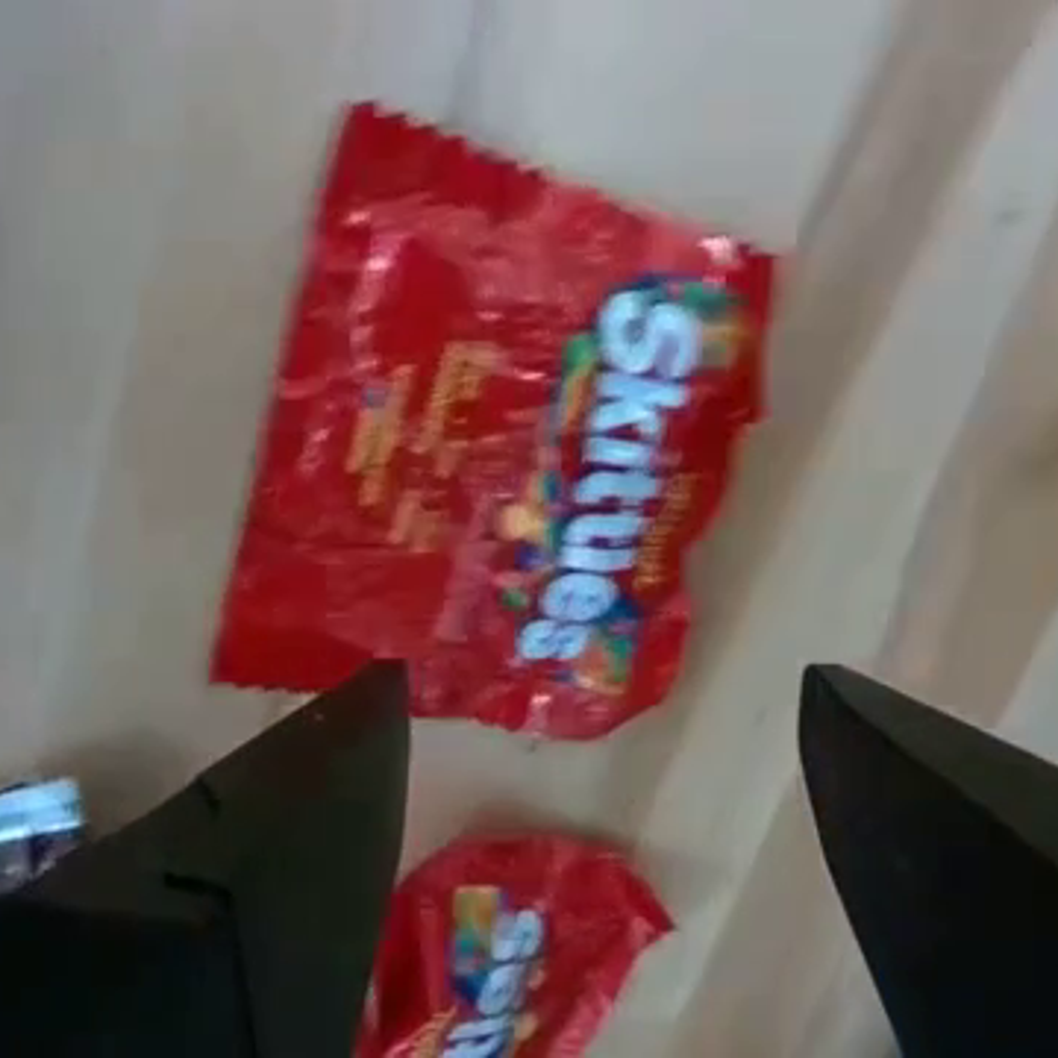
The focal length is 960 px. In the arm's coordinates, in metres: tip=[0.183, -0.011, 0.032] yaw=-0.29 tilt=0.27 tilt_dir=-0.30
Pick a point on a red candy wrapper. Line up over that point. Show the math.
Red candy wrapper: pixel (489, 468)
Spot straight below the gripper: (525, 585)
Gap right in the picture ≈ -0.004 m
Gap up in the picture ≈ 0.018 m
Picture right, in the arm's axes = (cos(yaw), sin(yaw)) = (cos(-0.29), sin(-0.29)) = (0.958, -0.286)
Picture up, in the arm's axes = (-sin(yaw), cos(yaw)) = (0.286, 0.958)
Move = gap right · picture right + gap up · picture up = -0.004 · (0.958, -0.286) + 0.018 · (0.286, 0.958) = (0.001, 0.018) m
Goal = tip + move = (0.183, -0.011) + (0.001, 0.018) = (0.184, 0.007) m
Distance to move = √(0.001² + 0.018²) = 0.018 m
Already lined up (within 0.02 m)? 0.018 < 0.02, so yes
